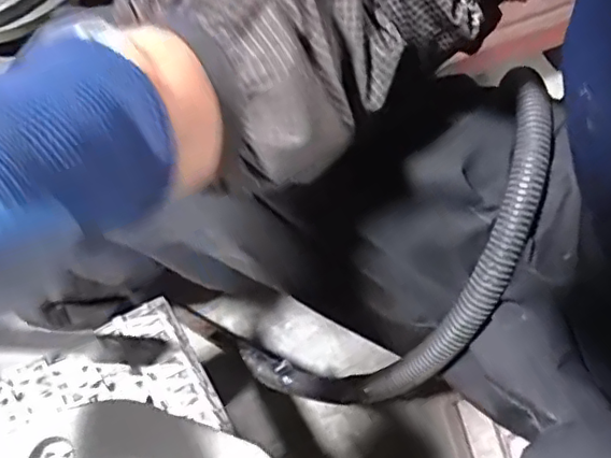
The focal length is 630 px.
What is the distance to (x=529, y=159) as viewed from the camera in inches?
14.14

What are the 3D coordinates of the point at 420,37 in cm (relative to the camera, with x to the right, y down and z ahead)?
(5.1, -8.6, 28.0)

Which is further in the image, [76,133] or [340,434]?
[340,434]

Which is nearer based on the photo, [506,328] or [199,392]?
[506,328]

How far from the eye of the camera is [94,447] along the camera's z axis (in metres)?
0.28

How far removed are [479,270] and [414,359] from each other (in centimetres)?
8.5

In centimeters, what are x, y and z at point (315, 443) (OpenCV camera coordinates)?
(1.1, 22.7, 66.8)

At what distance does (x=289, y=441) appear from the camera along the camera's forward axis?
0.66m

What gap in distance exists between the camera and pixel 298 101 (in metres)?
0.23

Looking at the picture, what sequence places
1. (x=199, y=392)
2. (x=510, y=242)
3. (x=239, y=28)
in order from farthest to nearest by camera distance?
(x=199, y=392) → (x=510, y=242) → (x=239, y=28)

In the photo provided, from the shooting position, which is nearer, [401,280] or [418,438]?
[401,280]

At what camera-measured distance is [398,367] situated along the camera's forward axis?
43.2cm

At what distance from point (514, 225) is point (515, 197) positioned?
0.02 meters

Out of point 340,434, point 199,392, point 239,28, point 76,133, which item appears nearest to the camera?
point 76,133

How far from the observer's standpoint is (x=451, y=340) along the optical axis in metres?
0.39

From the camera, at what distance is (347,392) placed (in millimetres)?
499

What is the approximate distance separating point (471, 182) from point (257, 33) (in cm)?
18.0

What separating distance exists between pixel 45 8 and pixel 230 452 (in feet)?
1.35

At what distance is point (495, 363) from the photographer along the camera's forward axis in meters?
0.38

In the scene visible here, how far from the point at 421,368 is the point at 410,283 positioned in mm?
76

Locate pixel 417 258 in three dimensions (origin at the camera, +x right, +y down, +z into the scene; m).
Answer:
(0.065, 0.017, 0.360)

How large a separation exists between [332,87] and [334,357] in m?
0.51

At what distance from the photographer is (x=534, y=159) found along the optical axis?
358 mm
